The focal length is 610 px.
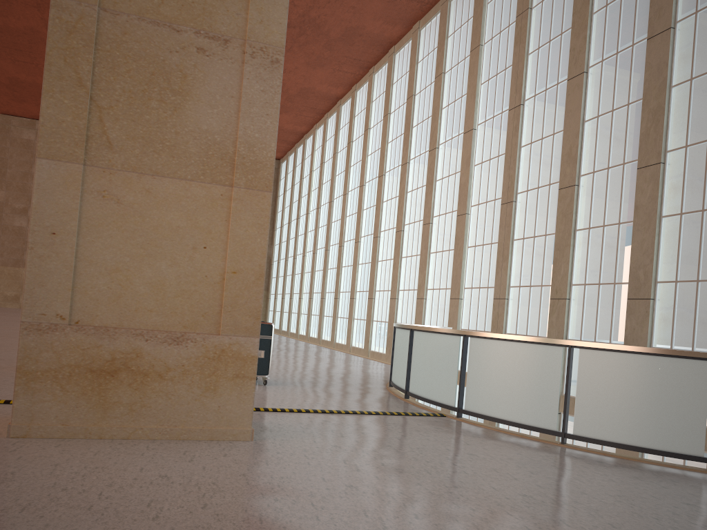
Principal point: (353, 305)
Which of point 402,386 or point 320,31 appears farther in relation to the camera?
point 320,31

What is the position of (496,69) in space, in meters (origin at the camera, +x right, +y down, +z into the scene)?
(5.61, -9.28, 24.06)

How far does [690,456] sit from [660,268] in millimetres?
7622

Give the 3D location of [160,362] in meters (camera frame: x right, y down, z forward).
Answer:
(-2.59, 0.77, 8.20)

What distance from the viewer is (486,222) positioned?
935 inches

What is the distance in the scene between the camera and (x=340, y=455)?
8.18m

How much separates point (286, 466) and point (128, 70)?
5.52m

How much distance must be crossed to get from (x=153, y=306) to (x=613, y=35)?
16.2m

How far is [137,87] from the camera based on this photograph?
8093mm

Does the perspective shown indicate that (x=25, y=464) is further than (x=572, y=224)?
No

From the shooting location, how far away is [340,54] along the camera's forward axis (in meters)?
36.3

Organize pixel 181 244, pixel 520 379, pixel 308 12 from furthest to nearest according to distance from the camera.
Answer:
pixel 308 12, pixel 520 379, pixel 181 244

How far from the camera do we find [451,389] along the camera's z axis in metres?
12.5

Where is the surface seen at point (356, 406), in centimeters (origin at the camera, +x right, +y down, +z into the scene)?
(6, 211, 1277)

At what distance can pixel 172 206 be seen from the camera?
27.1ft

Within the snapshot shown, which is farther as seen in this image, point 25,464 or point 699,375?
point 699,375

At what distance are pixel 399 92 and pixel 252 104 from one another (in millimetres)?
26877

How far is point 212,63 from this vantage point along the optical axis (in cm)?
841

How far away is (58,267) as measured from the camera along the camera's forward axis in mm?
7775

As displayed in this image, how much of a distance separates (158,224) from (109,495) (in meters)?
3.80

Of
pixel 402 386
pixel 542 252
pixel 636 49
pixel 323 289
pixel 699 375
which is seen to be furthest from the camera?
pixel 323 289

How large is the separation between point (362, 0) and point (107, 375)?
27.3 meters

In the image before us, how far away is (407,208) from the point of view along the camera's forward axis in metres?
31.2
